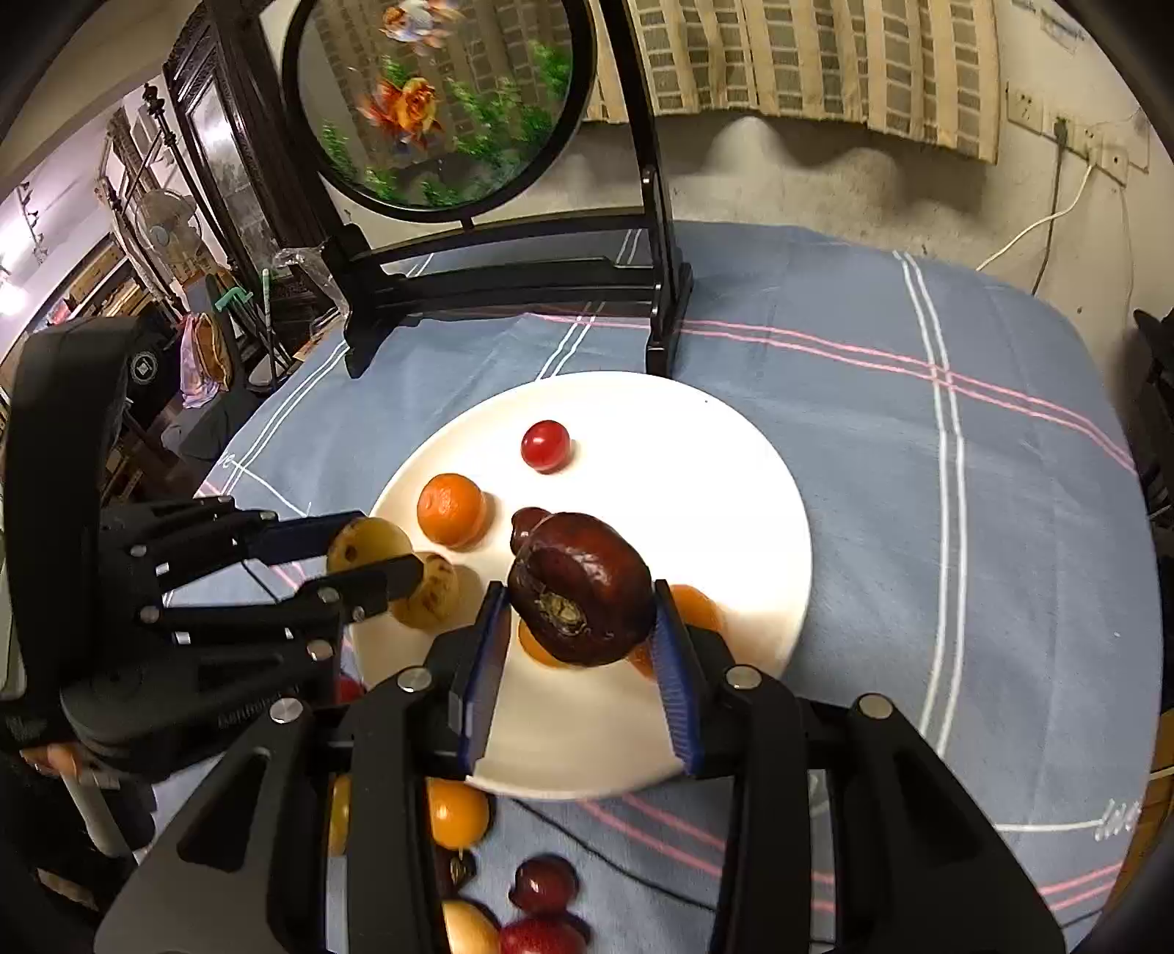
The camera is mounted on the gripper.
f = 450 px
Could you tell me whether the red tomato at 548,442 would fit into a gap 60 mm wide? Yes or no?
=> Yes
Which of the two, the white plate at 670,465 or the yellowish fruit at 365,541, is further from the camera?
=> The white plate
How far is it from the white plate at 670,465 over to the orange at 450,508? Roughly is fine.
=> 132 mm
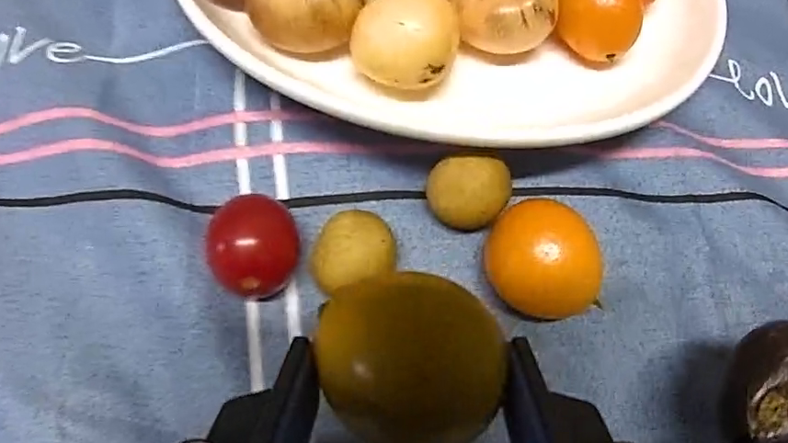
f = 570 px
Could you tell me whether the orange at 542,255 would fit into a gap 90 mm wide? Yes or no?
=> Yes
Which of the two, the white plate at 547,97 or the red tomato at 251,243, is further from the camera?
=> The white plate
How far is it from the orange at 542,255 over to the red tomato at 251,243? Roughly is fine.
=> 85 mm
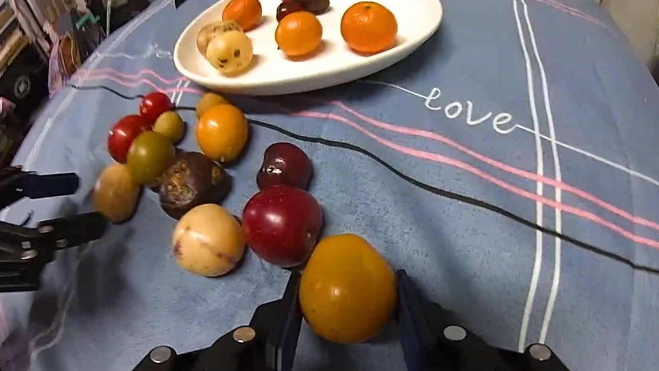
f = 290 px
Which of the two, the dark red fruit at 282,221 or the red tomato at 129,127, is further from the camera?
=> The red tomato
How far is it from the orange at 347,288 over to the dark red fruit at 282,221? Roughly is fine.
=> 47 mm
